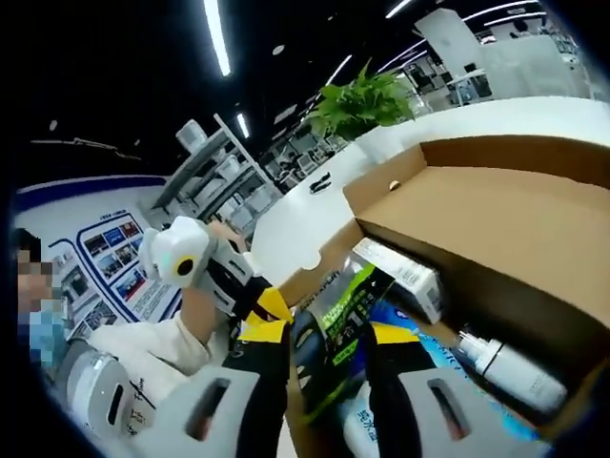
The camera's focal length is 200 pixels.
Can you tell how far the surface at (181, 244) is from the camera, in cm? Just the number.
12.7

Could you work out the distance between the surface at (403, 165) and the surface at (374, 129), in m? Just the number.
0.392

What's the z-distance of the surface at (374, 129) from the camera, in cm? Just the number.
57.1

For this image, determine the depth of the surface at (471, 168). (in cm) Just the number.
19.0

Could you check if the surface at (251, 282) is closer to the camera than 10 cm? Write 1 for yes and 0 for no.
0

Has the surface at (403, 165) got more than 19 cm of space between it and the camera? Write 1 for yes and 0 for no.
1

